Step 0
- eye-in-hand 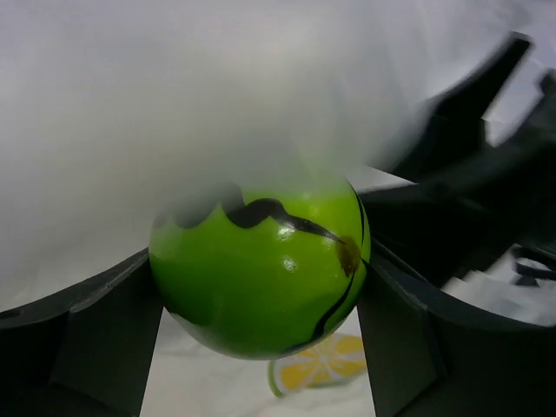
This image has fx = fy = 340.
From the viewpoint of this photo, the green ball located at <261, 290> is 101 mm away.
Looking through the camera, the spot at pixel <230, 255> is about 101 mm away.
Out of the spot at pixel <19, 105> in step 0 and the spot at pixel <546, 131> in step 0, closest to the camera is the spot at pixel <546, 131> in step 0.
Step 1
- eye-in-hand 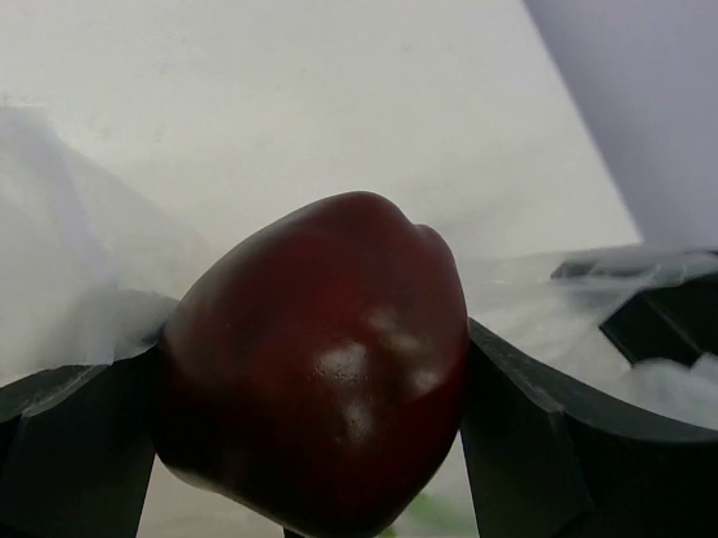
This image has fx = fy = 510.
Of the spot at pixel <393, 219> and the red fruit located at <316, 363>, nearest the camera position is the red fruit located at <316, 363>.
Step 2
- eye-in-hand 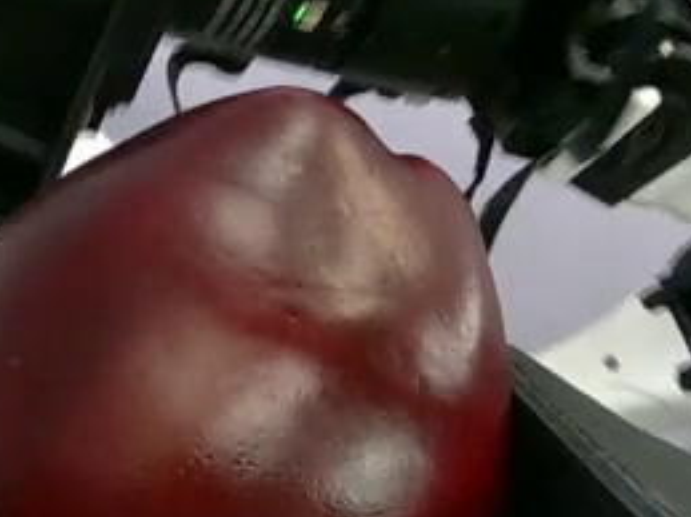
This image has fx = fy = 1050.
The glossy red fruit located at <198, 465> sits 95 mm from the camera.
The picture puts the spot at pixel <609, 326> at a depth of 553 mm.
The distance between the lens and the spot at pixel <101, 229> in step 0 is 258 mm.
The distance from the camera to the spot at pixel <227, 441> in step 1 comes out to 98 mm.
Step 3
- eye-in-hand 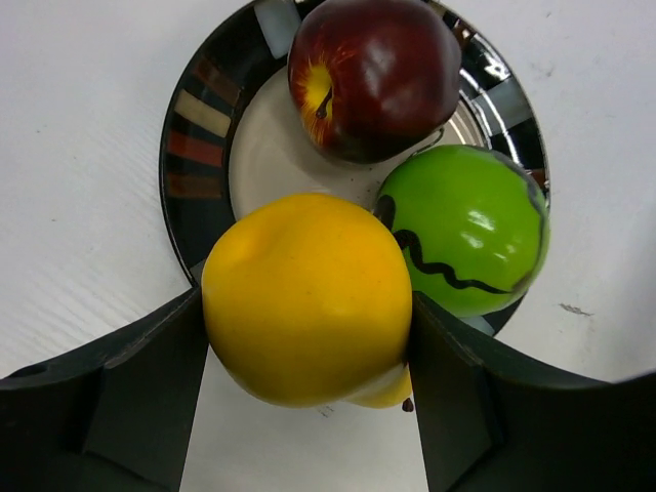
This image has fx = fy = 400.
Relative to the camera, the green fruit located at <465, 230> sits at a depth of 160 mm.
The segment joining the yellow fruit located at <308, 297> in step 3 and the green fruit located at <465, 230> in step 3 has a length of 84 mm.
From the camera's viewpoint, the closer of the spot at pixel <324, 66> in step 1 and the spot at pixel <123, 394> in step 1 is the spot at pixel <123, 394> in step 1.
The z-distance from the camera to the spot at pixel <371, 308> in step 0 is 118 mm.
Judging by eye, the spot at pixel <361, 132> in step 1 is 496 mm from the camera.
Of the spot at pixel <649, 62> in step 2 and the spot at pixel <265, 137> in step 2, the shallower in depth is the spot at pixel <265, 137> in step 2.
